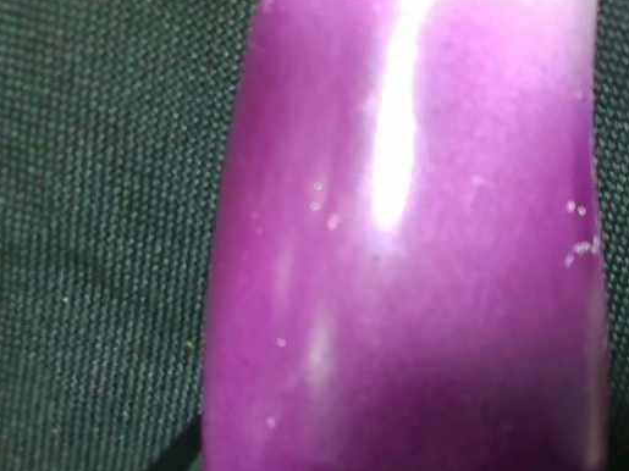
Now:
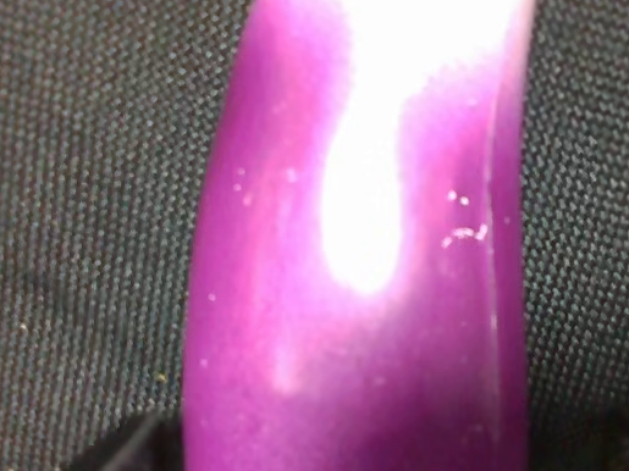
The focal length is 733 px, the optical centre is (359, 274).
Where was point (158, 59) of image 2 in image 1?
[181, 59]
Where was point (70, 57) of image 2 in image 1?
[104, 59]
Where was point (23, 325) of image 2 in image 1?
[66, 298]
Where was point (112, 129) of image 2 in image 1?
[143, 122]
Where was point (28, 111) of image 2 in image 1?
[68, 107]
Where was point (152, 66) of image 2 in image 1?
[176, 65]
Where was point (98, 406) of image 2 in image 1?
[132, 371]
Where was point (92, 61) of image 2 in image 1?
[124, 62]
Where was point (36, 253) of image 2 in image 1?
[76, 233]
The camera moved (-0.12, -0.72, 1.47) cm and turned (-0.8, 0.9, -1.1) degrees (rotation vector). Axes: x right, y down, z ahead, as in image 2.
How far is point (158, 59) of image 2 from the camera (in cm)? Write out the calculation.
Same point in image 1: (181, 59)
Lens distortion: small
With the camera's turn undone = (181, 59) rotated by (0.8, -0.9, 1.1) degrees = (172, 43)
Disparity in y = 43 - 59 = -16 px
Pixels from centre = 43 - 274 = -231 px
Depth = (focal length * move down - pixels from centre * move ahead) / disparity = (733 * (-0.72) - (-231) * 1.47) / (-16) = (-527.76 - (-339.57)) / (-16) = -188.19 / (-16) = 11.8 cm
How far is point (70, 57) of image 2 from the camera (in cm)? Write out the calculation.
Same point in image 1: (104, 59)
Lens distortion: small
With the camera's turn undone = (104, 59) rotated by (0.8, -0.9, 1.1) degrees = (94, 42)
Disparity in x = 94 - 70 = 24 px
Pixels from centre = 94 - 359 = -265 px
Depth = (focal length * move right - pixels from centre * move ahead) / disparity = (733 * (-0.12) - (-265) * 1.47) / 24 = (-87.96 - (-389.55)) / 24 = 301.59 / 24 = 12.6 cm
